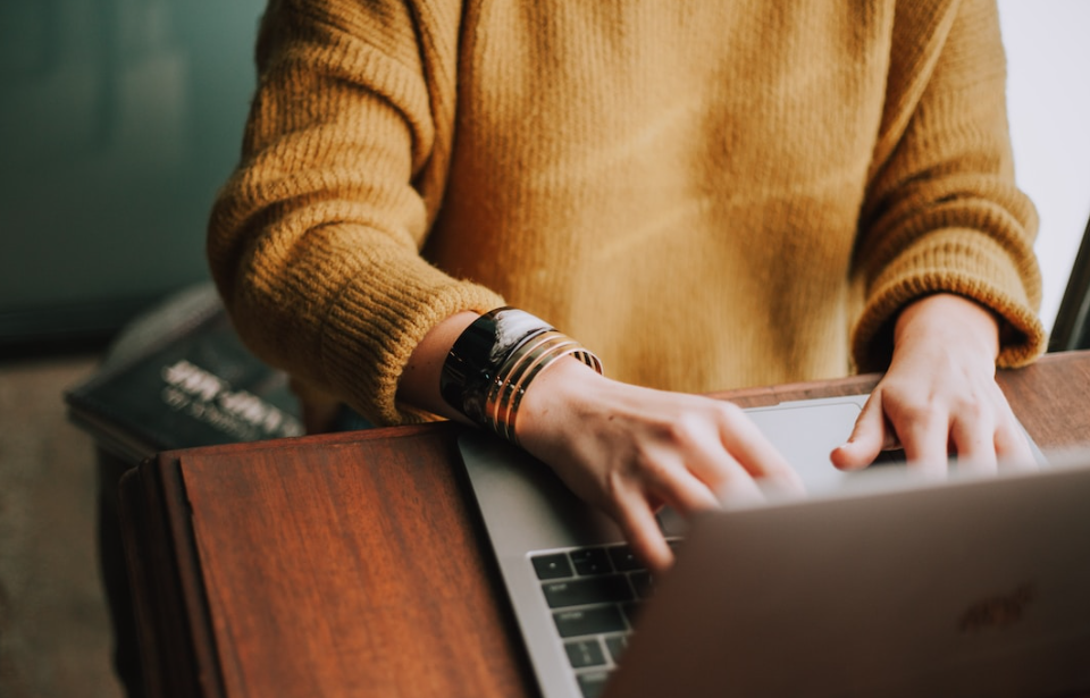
Operator: Can you tell how far the black bangle bracelet at pixel column 484, row 358 is from the camera, in mm?
Robot: 645 mm.
Operator: distance camera the surface at column 638, row 26
In mm, please.
Robot: 801 mm.
Operator: How far from the camera would you say the gold bangle bracelet at pixel column 525, row 377 is, in mm?
Robot: 637 mm.
Operator: As seen in the photo, which lies farther from the camera: the surface at column 904, row 493 or the keyboard key at pixel column 587, row 591?
Robot: The keyboard key at pixel column 587, row 591.
